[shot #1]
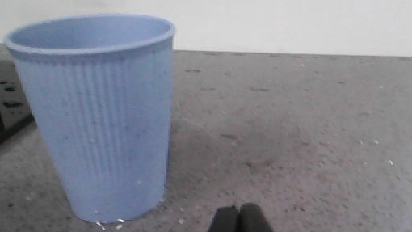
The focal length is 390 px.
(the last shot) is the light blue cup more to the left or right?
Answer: Left
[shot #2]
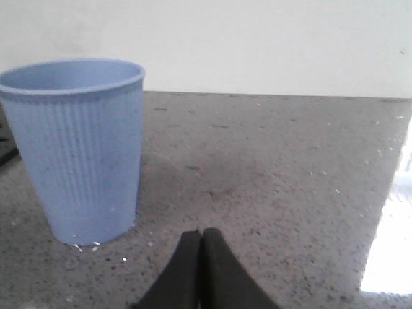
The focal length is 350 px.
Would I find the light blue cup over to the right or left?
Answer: Left
